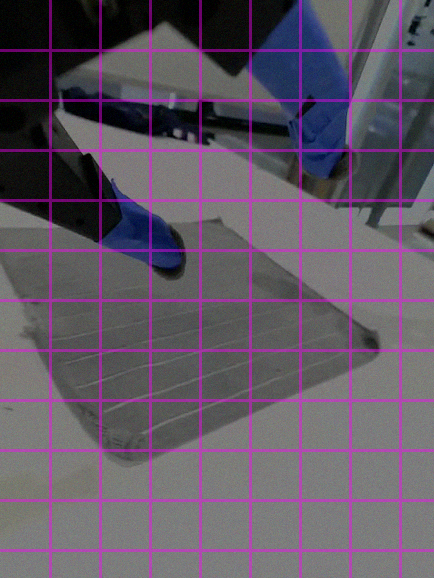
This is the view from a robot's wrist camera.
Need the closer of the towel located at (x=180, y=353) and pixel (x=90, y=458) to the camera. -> Pixel (x=90, y=458).
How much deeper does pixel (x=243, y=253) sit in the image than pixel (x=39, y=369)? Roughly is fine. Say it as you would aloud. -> Eight inches.
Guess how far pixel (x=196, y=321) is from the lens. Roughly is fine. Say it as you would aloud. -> Thirteen inches.
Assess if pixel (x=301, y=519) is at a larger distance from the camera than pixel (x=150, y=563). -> Yep.
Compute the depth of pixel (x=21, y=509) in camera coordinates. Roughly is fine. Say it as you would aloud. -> Seven inches.
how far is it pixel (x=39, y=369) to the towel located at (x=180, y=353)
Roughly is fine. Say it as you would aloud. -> Four inches.
